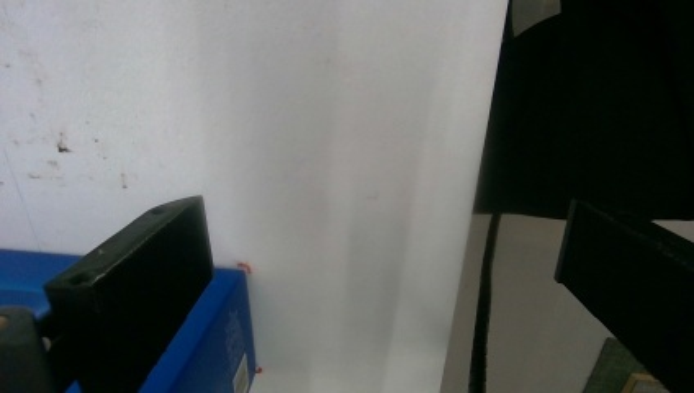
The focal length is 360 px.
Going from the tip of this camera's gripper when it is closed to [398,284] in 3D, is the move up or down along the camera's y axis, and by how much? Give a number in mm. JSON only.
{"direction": "down", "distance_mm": 51}

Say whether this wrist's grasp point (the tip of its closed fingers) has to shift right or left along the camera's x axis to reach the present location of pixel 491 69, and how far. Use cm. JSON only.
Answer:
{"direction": "right", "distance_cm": 6.7}

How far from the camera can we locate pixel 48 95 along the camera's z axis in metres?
0.21

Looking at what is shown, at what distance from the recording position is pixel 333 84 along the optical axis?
0.20m

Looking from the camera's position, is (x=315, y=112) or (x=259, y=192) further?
(x=259, y=192)

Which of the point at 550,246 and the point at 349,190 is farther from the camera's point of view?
the point at 550,246

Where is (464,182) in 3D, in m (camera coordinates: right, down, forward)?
(0.069, -0.009, 0.211)

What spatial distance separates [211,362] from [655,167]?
14.38 inches

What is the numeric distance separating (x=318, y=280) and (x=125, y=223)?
136 millimetres

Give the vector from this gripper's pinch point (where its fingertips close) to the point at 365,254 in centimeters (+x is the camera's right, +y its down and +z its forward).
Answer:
(0.3, 3.0, 12.0)

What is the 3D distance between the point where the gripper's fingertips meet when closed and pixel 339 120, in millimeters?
104

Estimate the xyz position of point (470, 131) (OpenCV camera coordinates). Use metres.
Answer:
(0.069, -0.037, 0.200)

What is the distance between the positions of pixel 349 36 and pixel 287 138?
66 mm

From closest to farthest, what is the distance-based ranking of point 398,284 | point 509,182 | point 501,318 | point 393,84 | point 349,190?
point 393,84, point 349,190, point 398,284, point 509,182, point 501,318

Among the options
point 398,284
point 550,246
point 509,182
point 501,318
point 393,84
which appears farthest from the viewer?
point 501,318

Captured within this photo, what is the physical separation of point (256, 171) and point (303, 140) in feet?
0.12

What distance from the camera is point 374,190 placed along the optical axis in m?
0.22

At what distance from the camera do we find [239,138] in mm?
211

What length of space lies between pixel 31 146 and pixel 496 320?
1081 millimetres

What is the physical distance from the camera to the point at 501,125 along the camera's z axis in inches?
12.45

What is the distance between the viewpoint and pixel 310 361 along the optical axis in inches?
10.73

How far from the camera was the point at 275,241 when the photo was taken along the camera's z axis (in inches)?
9.26

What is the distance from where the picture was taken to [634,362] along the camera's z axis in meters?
1.03

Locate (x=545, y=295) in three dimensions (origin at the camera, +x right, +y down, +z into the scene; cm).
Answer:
(54.4, 27.1, 96.9)

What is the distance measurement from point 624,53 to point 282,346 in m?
0.35

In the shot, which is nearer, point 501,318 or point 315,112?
point 315,112

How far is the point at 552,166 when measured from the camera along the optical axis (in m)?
0.32
